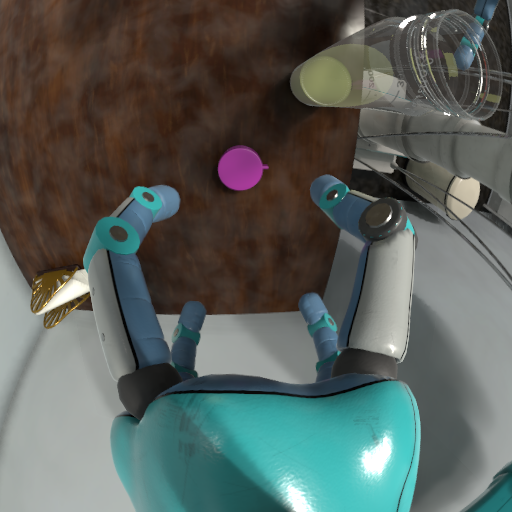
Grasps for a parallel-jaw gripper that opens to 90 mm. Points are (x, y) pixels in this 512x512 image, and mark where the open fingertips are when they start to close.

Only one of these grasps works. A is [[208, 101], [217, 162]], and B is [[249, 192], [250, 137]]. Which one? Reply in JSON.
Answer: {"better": "B", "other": "finger_hits_object"}

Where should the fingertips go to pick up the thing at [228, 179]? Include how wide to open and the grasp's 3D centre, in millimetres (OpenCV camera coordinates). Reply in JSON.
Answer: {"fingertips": [[239, 194], [241, 135]], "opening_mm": 76, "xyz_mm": [-19, -109, 269]}

